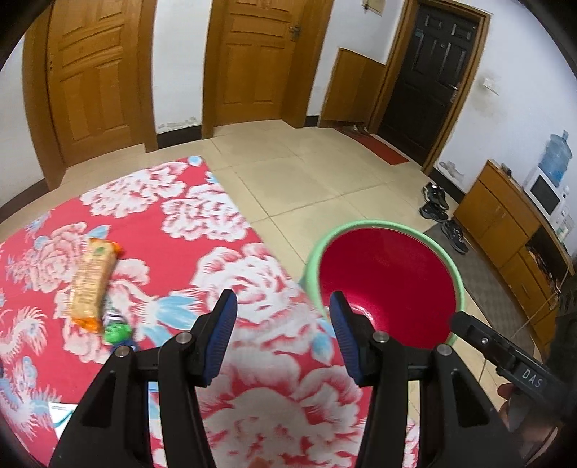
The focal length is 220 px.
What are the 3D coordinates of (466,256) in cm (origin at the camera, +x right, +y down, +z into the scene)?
(121.9, 12.6, 112.8)

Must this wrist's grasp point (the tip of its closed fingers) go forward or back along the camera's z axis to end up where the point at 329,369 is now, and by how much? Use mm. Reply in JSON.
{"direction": "forward", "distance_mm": 29}

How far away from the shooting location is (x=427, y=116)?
1.721m

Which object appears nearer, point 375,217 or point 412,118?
point 375,217

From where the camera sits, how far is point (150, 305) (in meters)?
0.169

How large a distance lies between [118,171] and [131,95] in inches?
22.72

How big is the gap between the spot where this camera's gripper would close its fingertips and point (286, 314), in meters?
0.067

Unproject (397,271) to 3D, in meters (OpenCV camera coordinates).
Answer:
(0.212, 0.063, 0.380)

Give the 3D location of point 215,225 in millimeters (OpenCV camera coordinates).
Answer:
(-81, -15, 245)

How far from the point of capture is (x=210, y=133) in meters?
1.527

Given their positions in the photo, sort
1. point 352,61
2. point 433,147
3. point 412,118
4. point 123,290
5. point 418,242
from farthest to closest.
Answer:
point 412,118
point 433,147
point 352,61
point 418,242
point 123,290

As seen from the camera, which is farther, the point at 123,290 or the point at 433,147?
the point at 433,147

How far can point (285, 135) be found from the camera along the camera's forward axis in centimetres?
175.7

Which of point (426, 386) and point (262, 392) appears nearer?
point (426, 386)

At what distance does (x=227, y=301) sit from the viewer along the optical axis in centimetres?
10.8

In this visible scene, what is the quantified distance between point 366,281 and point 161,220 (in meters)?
0.398

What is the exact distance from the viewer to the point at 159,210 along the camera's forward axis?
0.808ft

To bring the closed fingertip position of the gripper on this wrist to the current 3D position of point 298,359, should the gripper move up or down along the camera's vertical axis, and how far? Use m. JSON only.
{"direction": "down", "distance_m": 0.065}

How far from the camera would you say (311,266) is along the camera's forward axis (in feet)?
0.869

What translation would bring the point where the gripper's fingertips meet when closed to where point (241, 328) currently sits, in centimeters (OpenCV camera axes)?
(-3.7, 4.1, 4.3)

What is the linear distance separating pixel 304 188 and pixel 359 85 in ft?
5.014

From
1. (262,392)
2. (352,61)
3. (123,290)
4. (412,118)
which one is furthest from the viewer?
(412,118)

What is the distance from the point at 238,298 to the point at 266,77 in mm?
2048

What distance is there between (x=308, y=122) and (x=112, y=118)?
1.770 metres

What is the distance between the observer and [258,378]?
14.8 centimetres

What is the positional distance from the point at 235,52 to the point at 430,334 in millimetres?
1998

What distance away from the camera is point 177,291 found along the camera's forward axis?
0.184 metres
